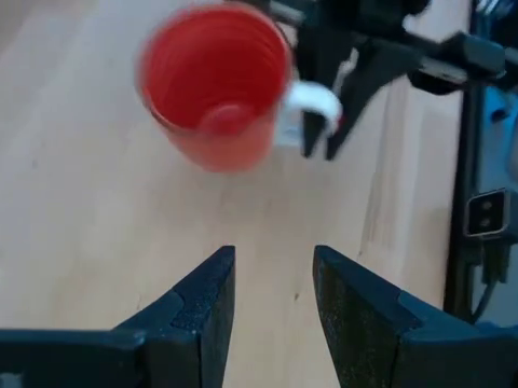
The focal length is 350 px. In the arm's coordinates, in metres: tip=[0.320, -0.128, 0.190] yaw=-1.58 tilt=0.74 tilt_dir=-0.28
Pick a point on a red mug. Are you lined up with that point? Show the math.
Red mug: pixel (215, 87)
Spot straight below the gripper: (197, 301)
Gap right in the picture ~ -0.007 m (measured parallel to the ground, though from here the point appears right of the landing spot)
Gap up in the picture ~ 0.128 m
Picture right, in the arm's axes = (cos(yaw), sin(yaw)) = (cos(-1.58), sin(-1.58)) = (-0.009, -1.000)
Picture up, in the arm's axes = (-sin(yaw), cos(yaw)) = (1.000, -0.009)
Move = gap right * picture right + gap up * picture up = -0.007 * (-0.009, -1.000) + 0.128 * (1.000, -0.009) = (0.128, 0.006) m
New position = tip + move = (0.320, -0.128) + (0.128, 0.006) = (0.448, -0.122) m
Distance to move = sqrt(0.128**2 + 0.006**2) = 0.128 m
Lined up (within 0.02 m)? 0.128 >= 0.02, so no
